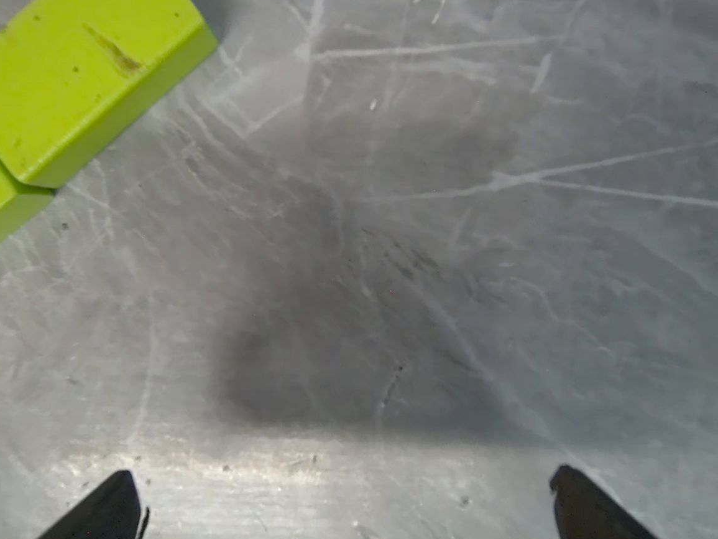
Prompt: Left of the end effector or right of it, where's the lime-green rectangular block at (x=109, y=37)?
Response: left

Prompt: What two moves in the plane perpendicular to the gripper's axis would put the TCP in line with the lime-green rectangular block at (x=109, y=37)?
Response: 61 mm to the left and 87 mm up

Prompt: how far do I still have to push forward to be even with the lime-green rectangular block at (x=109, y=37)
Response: around 54 mm

